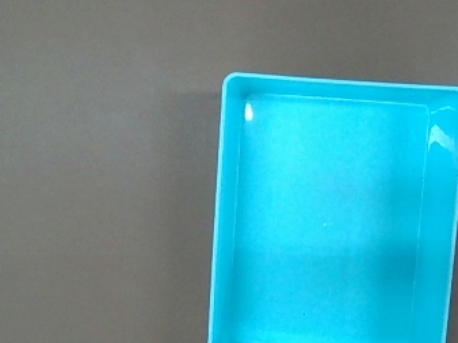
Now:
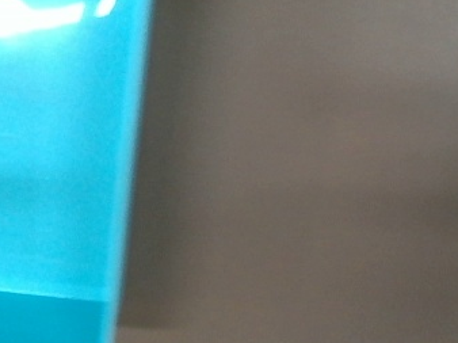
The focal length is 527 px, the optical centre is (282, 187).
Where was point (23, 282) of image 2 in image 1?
[335, 340]
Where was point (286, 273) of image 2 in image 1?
out of view
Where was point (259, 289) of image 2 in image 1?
out of view
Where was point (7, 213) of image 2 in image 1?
[325, 284]
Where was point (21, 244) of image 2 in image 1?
[334, 309]
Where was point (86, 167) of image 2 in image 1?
[384, 243]
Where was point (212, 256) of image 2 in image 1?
out of view
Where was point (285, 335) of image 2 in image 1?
out of view
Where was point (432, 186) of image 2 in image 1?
out of view
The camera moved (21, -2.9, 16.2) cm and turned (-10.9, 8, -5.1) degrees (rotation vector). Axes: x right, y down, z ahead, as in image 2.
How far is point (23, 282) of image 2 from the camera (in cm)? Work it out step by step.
In image 1: (335, 340)
Lens distortion: small
With the camera's turn undone = (335, 340) rotated by (10.9, -8, 5.1) degrees = (252, 236)
Disparity in x = 252 − 23 = 229 px
Pixels from centre = 252 − 282 = -30 px
Depth = (focal length × move right − pixels from centre × move ahead) / disparity = (527 × 21 − (-30) × 16.2) / 229 = (11067 − (-486)) / 229 = 11553 / 229 = 50.4 cm
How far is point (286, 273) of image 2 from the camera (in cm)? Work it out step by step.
In image 1: out of view, so can't triangulate
Depth by eye ≈ 53.0 cm
